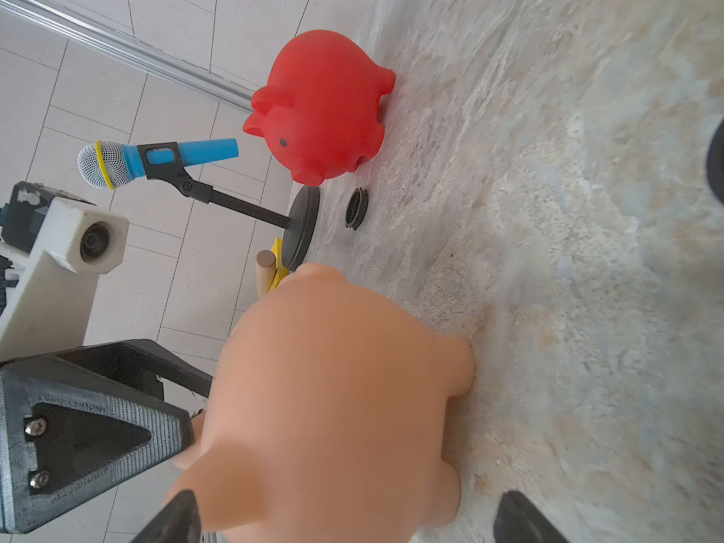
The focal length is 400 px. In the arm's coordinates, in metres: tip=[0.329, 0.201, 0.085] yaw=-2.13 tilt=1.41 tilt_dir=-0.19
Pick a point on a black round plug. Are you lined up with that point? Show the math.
Black round plug: pixel (357, 207)
Going straight down, the gripper lands at: (572, 536)
Offset right in the image ~ -0.114 m
Offset up in the image ~ 0.257 m
Image right, in the arm's axes = (cos(yaw), sin(yaw)) = (cos(-2.13), sin(-2.13)) = (-0.531, -0.848)
Image up, in the arm's axes = (-sin(yaw), cos(yaw)) = (0.848, -0.531)
Move = offset right * image right + offset up * image up = -0.114 * (-0.531, -0.848) + 0.257 * (0.848, -0.531) = (0.278, -0.040) m
New position = tip + move = (0.329, 0.201) + (0.278, -0.040) = (0.607, 0.161) m
Length of the move = sqrt(0.278**2 + (-0.040)**2) = 0.281 m
Lined up (within 0.02 m)? 0.281 >= 0.02, so no
